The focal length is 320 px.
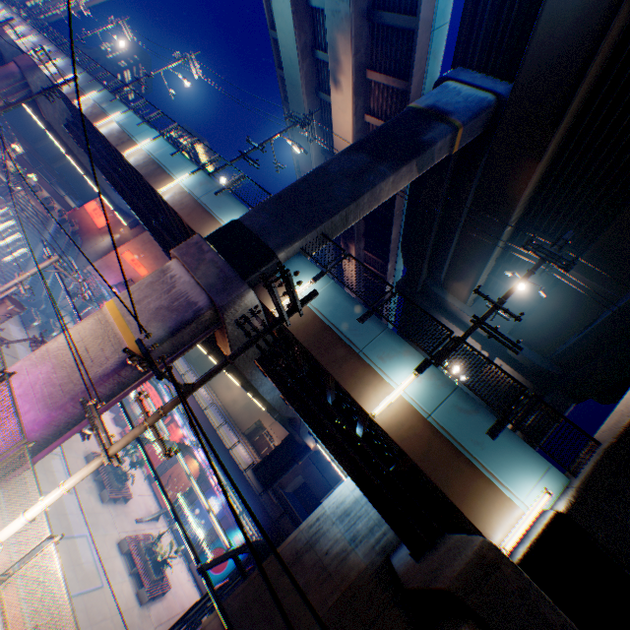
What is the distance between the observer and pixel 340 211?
1305 centimetres

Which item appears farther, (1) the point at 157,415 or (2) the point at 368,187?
(2) the point at 368,187

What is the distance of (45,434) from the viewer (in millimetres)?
10102

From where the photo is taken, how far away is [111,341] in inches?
434

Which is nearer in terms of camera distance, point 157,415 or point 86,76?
point 157,415

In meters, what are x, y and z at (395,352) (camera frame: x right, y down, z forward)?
(2.59, 1.22, 10.16)

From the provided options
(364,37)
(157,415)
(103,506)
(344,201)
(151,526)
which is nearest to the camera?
(157,415)

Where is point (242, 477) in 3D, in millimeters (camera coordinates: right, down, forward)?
(-6442, 14505, 28047)

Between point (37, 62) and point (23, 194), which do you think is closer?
point (37, 62)

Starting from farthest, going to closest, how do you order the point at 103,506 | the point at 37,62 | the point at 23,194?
the point at 23,194, the point at 37,62, the point at 103,506

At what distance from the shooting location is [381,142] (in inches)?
586

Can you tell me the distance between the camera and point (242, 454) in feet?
125

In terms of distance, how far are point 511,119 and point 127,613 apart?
32886mm

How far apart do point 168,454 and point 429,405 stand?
6940 millimetres

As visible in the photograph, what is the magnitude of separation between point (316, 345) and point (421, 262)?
18218mm

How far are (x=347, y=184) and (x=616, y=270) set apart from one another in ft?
46.7

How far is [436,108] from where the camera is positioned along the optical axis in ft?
51.2

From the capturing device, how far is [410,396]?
370 inches

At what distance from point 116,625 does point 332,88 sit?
34005 mm

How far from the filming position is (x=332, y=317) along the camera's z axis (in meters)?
11.1

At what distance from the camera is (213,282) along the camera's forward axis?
11.6 m

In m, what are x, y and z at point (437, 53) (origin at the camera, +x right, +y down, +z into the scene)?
(7.06, -15.06, 18.16)

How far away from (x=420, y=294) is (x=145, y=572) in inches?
1137
